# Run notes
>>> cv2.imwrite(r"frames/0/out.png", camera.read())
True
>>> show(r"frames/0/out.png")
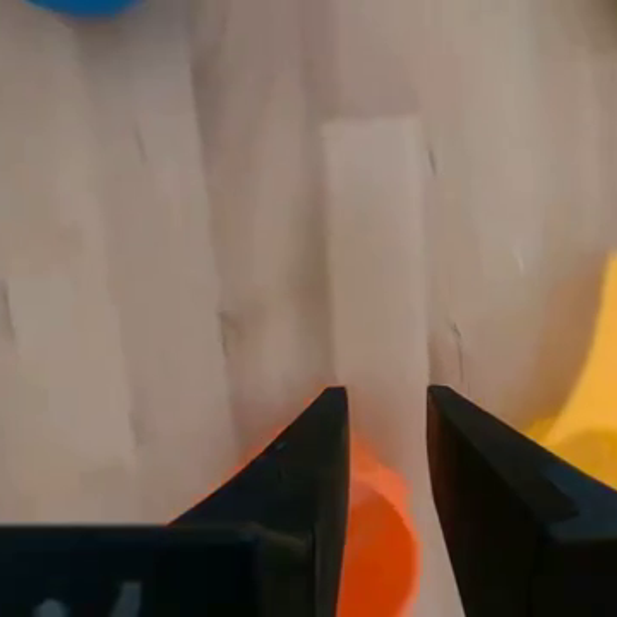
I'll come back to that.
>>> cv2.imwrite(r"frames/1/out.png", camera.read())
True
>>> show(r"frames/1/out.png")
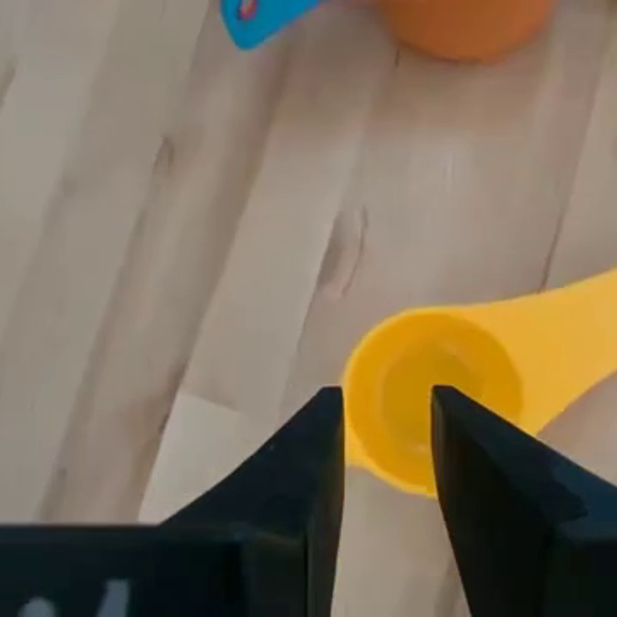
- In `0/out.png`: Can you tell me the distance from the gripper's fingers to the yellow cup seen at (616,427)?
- 15.8 cm
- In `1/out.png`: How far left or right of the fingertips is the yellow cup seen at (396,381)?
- Right 1.1 cm
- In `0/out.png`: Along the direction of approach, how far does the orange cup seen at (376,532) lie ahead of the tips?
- 9.8 cm
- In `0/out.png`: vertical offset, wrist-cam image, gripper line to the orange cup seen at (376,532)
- Down 11.9 cm
